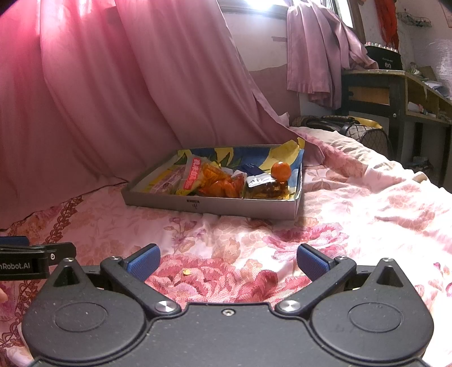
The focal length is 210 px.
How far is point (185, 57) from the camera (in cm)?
49.4
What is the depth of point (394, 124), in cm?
54.7
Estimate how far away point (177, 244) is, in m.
0.294
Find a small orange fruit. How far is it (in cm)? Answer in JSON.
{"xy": [280, 170], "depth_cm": 32.7}
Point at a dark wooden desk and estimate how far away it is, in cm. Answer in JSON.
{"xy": [395, 93], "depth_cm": 49.9}
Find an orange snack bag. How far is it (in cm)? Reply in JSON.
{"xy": [215, 181], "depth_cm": 35.7}
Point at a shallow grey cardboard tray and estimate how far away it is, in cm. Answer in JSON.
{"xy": [215, 203], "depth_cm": 33.8}
